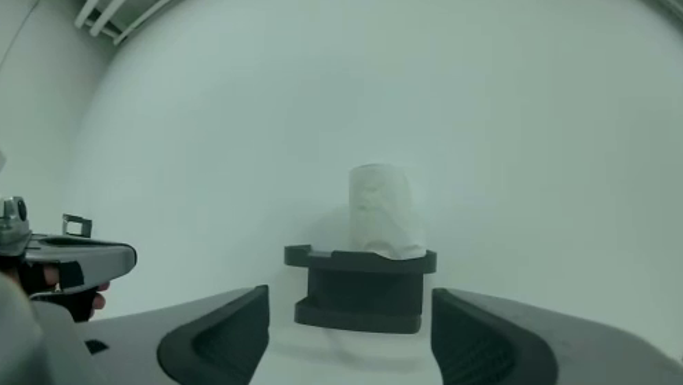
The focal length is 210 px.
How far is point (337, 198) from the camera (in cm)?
34.7
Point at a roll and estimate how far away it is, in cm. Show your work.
Location: (385, 206)
Edges: (386, 164), (386, 257)
Size in the image = 257 - 164 = 93 px
Actual size: about 10.3 cm
Depth = focal length * actual size / size in the image = 210 * 10.3 / 93 = 23.3 cm
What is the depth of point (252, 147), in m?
0.410
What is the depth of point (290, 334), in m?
0.310
